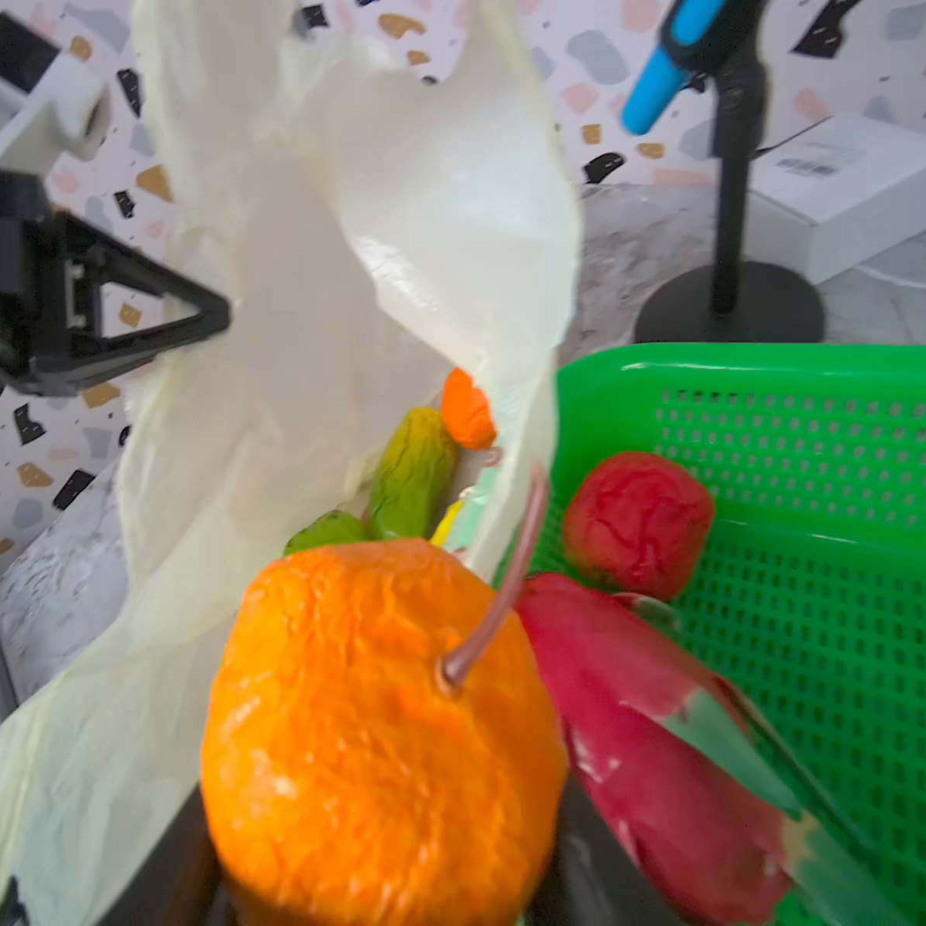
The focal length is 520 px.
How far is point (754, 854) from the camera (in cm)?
16.2
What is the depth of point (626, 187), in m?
0.518
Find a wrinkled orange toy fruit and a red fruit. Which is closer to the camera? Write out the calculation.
Wrinkled orange toy fruit: at (383, 785), depth ≈ 6.1 cm
Red fruit: at (640, 512), depth ≈ 25.4 cm
Depths: 6.1 < 25.4
Answer: wrinkled orange toy fruit
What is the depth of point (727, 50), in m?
0.250
